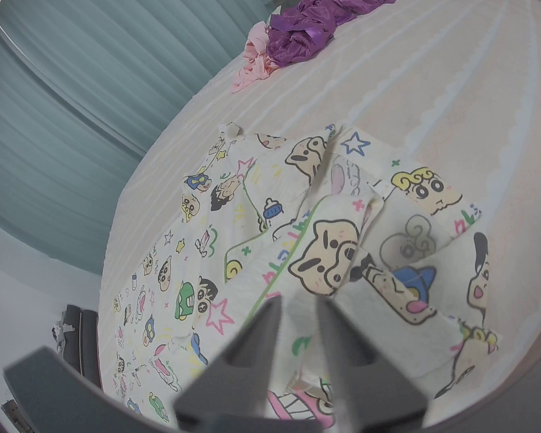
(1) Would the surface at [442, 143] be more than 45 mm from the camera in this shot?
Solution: yes
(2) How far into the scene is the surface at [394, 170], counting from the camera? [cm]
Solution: That's 12.0 cm.
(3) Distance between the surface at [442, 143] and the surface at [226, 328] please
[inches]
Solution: About 8.2 in apart.
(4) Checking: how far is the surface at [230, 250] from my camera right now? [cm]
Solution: Maybe 16.4 cm.
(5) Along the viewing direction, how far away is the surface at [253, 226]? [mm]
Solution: Looks like 181 mm.
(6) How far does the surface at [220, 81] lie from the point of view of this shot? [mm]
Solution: Around 714 mm.
